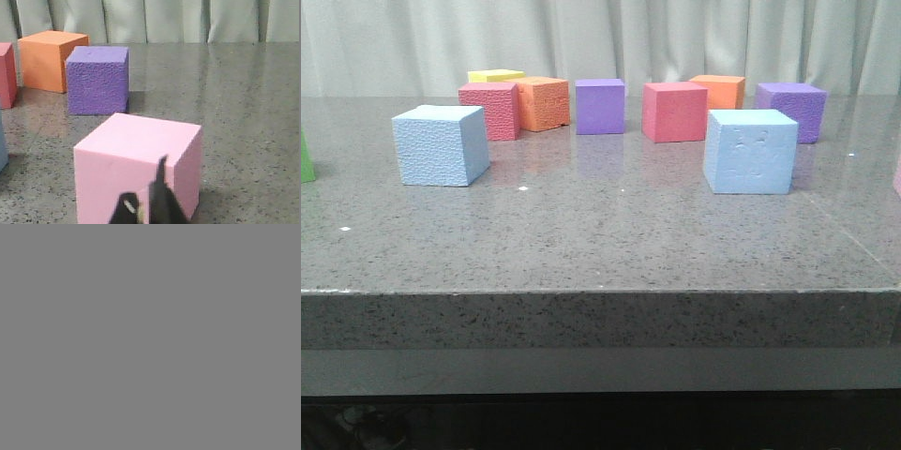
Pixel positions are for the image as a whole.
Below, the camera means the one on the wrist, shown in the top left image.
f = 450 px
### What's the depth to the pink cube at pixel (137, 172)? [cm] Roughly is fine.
~25 cm.

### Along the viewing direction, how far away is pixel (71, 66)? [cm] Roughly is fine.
~45 cm.

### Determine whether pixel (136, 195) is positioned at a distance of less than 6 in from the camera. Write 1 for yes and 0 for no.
1

